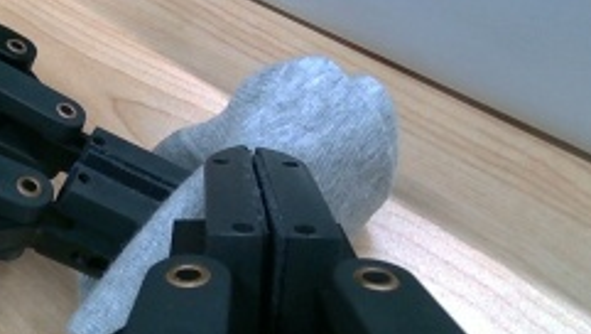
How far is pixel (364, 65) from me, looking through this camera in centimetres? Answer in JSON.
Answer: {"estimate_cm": 19.3}
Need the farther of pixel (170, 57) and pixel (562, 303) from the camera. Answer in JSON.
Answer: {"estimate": "pixel (170, 57)"}
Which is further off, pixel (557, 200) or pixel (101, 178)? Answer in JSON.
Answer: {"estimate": "pixel (557, 200)"}
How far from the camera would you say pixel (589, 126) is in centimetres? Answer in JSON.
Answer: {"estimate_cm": 15.9}
